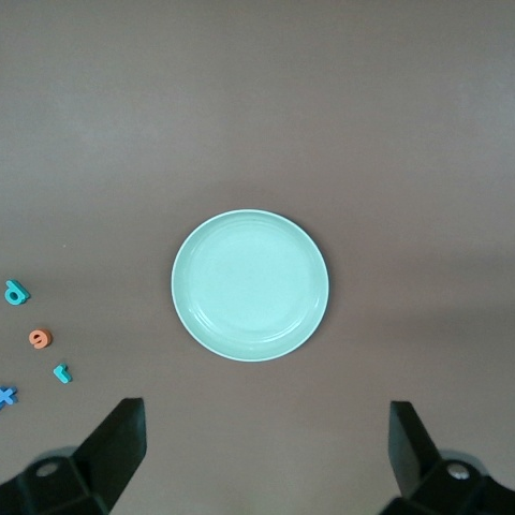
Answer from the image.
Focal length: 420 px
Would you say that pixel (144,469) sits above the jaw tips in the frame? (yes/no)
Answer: no
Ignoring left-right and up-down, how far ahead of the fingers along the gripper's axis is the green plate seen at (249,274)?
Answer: about 14.9 in
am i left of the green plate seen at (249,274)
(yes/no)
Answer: no
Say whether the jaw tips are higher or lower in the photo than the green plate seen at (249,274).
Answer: lower
